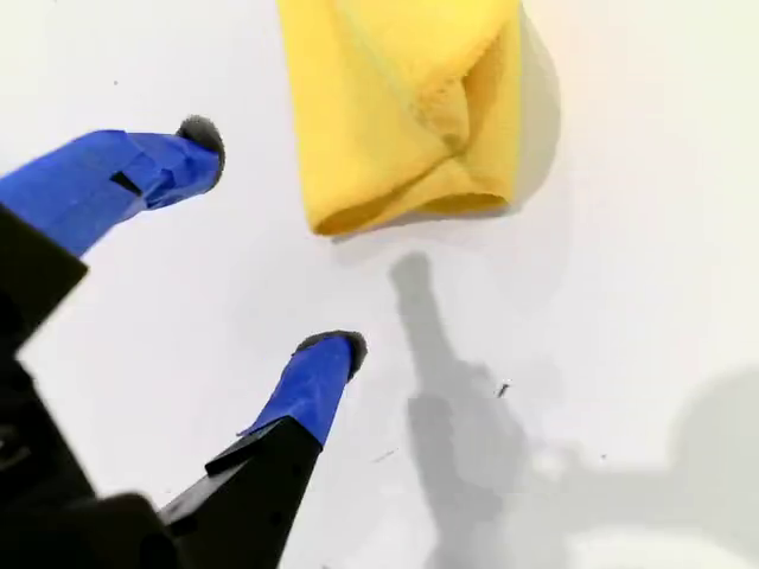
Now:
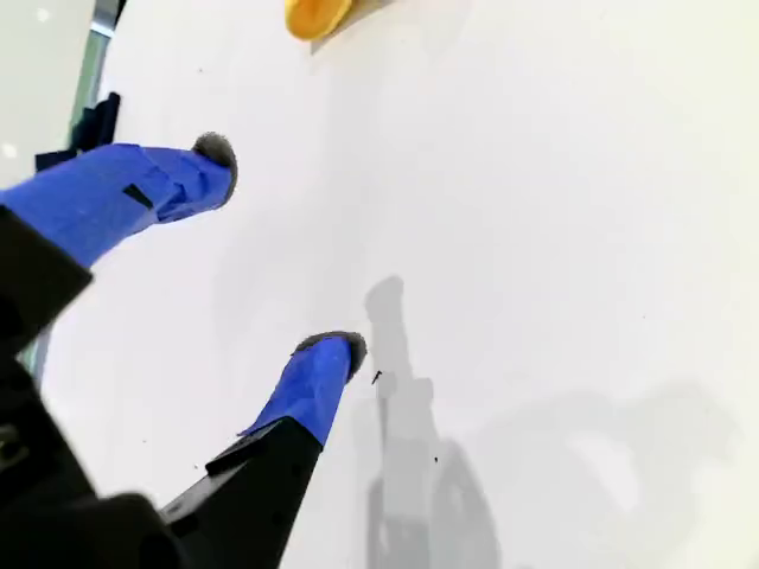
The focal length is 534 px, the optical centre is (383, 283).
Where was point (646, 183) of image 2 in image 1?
out of view
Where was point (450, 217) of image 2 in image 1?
[547, 239]
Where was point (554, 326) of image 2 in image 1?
[692, 331]
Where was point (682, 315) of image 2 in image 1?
out of view
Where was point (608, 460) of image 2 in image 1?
out of view
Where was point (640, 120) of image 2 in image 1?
[742, 139]
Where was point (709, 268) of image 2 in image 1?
out of view
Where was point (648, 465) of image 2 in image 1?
out of view
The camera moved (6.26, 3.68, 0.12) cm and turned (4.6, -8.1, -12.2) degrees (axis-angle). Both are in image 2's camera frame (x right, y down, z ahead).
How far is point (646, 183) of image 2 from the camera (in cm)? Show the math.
In image 1: out of view, so can't triangulate
Depth by eye ≈ 13.3 cm
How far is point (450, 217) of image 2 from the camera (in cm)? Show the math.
In image 1: (547, 239)
Lens distortion: small
With the camera's turn undone = (547, 239) rotated by (-4.6, 8.1, 12.2) degrees = (635, 326)
Shift in x = 635 − 450 = 185 px
Pixels from centre = 635 − 383 = 252 px
Depth = (focal length × move right − pixels from centre × move ahead) ÷ shift = (534 × 6.26 − 252 × 0.12) ÷ 185 = (3342.84 − 30.24) ÷ 185 = 3312.6 ÷ 185 = 17.9 cm
